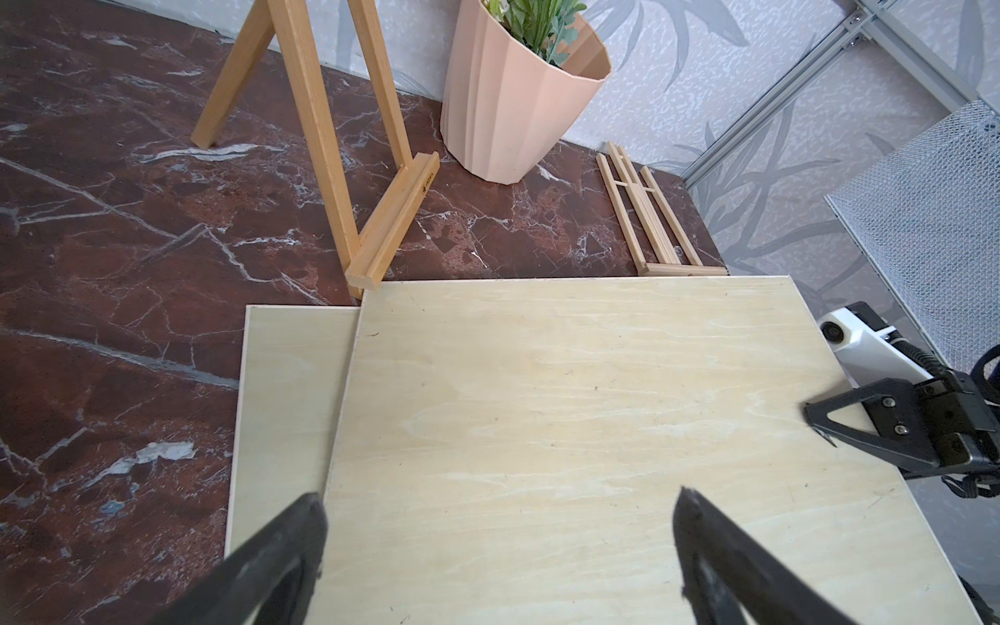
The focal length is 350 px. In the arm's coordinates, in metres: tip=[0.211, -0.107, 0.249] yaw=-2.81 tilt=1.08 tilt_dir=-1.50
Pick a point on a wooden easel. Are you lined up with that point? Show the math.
Wooden easel: at (319, 136)
Where the gripper would land if lowered straight down: (376, 528)
Error right in the picture ≈ -0.095 m
Error up in the picture ≈ 0.223 m
Picture right, in the arm's axes = (cos(yaw), sin(yaw)) = (cos(-2.81), sin(-2.81)) = (-0.946, -0.326)
Picture up, in the arm's axes = (-sin(yaw), cos(yaw)) = (0.326, -0.946)
Move = error right × picture right + error up × picture up = -0.095 × (-0.946, -0.326) + 0.223 × (0.326, -0.946) = (0.163, -0.180) m
Target = tip + move = (0.211, -0.107) + (0.163, -0.180) = (0.374, -0.287) m
Length of the move = √(0.163² + (-0.180)²) = 0.243 m
Lined up (within 0.02 m)? 0.243 ≥ 0.02, so no
